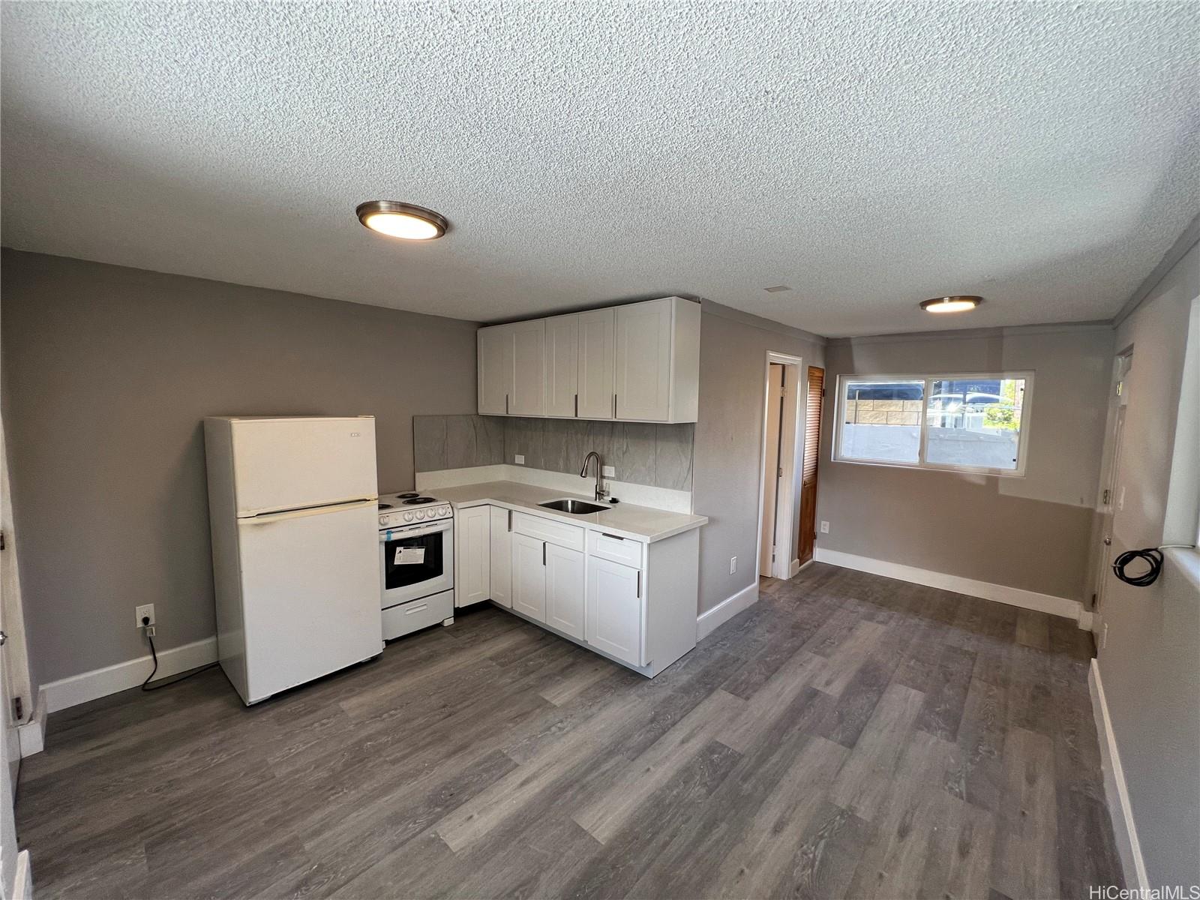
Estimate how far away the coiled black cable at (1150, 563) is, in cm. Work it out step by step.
Edges: (1111, 564), (1199, 552)
Physical size ≈ 33.9 cm
Apparent size = √((1199 − 1111)² + (564 − 552)²) = 89 px
Focal length ≈ 480 px
Depth = focal length × physical size / apparent size = 480 × 33.9 / 89 = 182.8 cm
